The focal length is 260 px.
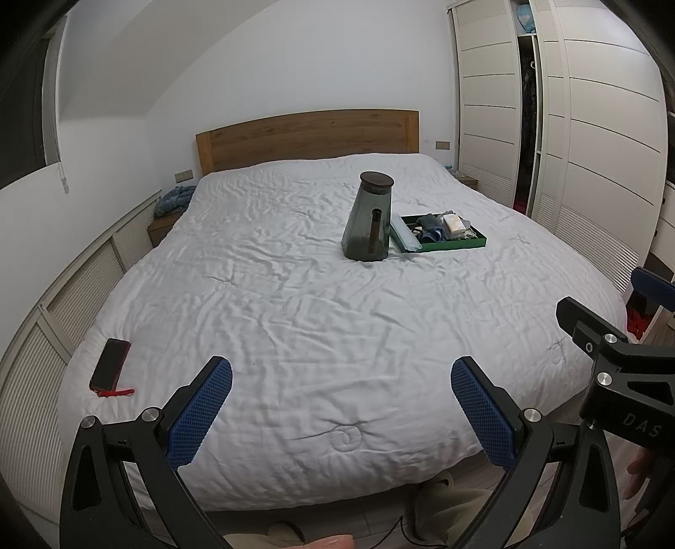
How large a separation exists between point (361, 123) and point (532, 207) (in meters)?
1.37

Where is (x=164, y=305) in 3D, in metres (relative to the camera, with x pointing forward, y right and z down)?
(0.527, -0.412, 0.045)

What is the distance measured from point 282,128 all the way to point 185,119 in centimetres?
74.3

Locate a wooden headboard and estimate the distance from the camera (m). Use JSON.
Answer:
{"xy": [307, 137], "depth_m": 1.640}

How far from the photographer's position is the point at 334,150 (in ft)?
5.66

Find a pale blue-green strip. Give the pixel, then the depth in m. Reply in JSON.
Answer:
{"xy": [404, 233], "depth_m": 0.710}

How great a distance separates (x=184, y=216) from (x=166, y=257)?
0.47 meters

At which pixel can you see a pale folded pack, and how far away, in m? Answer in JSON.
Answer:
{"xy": [454, 222], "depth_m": 0.708}

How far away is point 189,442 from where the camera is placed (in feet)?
0.22

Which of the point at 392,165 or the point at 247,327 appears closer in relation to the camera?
the point at 247,327

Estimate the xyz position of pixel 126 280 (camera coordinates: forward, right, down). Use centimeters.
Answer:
(60.1, -63.7, -1.8)

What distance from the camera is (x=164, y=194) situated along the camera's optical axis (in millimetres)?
1644

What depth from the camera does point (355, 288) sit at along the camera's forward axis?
1.826 ft

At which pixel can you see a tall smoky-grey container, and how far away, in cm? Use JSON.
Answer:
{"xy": [368, 220], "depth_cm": 60.7}

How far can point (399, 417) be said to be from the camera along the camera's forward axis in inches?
13.03

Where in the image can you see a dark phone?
(110, 364)

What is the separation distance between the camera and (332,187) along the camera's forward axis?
1230mm

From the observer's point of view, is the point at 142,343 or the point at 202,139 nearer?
the point at 142,343

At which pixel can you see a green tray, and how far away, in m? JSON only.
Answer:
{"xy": [476, 244], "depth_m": 0.693}

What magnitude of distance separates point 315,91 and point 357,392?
76.19 inches

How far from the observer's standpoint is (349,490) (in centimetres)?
32.2

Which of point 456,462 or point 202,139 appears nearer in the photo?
point 456,462

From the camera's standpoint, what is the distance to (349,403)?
0.35 m
